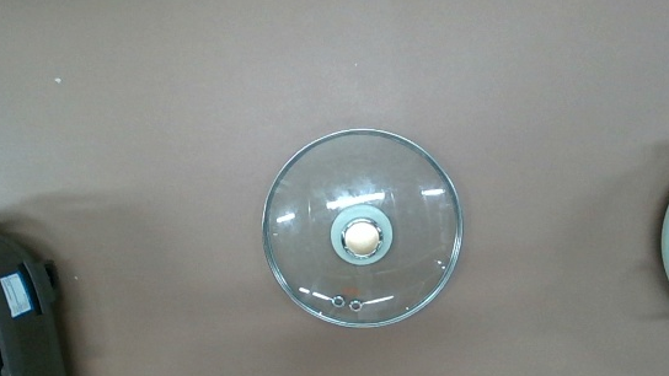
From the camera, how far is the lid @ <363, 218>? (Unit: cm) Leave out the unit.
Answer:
53.0
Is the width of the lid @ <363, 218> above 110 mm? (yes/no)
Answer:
yes
